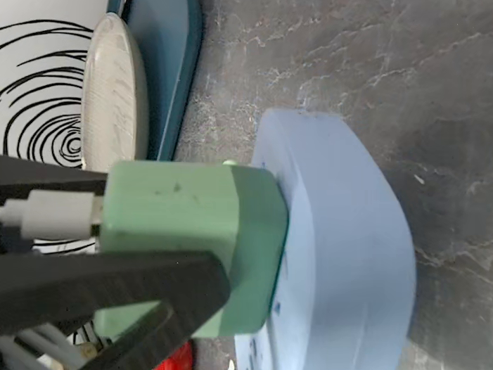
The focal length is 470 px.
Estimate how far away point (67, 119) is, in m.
0.621
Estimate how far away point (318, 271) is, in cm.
11.0
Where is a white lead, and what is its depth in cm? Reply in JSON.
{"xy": [48, 211], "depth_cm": 11.7}
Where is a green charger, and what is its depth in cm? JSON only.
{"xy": [187, 214], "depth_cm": 11.5}
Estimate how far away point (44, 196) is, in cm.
12.0
